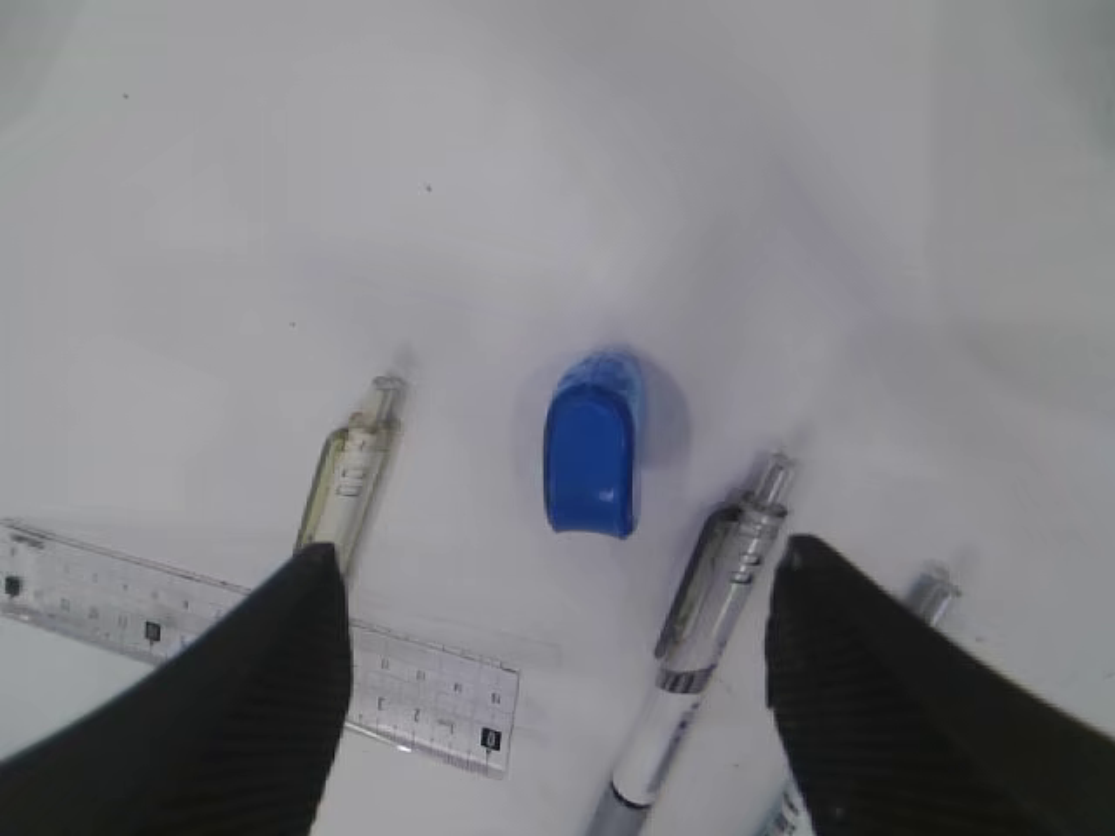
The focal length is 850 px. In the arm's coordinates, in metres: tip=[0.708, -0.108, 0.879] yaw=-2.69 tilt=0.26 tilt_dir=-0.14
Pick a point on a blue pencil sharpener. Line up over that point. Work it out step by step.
Blue pencil sharpener: at (594, 418)
Going straight down, the gripper lands at: (604, 439)
Gap right in the image ≈ -0.003 m
Gap up in the image ≈ 0.004 m
Image right, in the arm's axes = (cos(yaw), sin(yaw)) = (cos(-2.69), sin(-2.69)) = (-0.900, -0.436)
Image up, in the arm's axes = (-sin(yaw), cos(yaw)) = (0.436, -0.900)
Move = gap right · image right + gap up · image up = -0.003 · (-0.900, -0.436) + 0.004 · (0.436, -0.900) = (0.004, -0.002) m
New position = tip + move = (0.708, -0.108) + (0.004, -0.002) = (0.712, -0.110) m
Distance to move = √(0.004² + (-0.002)²) = 0.004 m
Lined up before moving (within 0.02 m)? 0.004 < 0.02, so yes
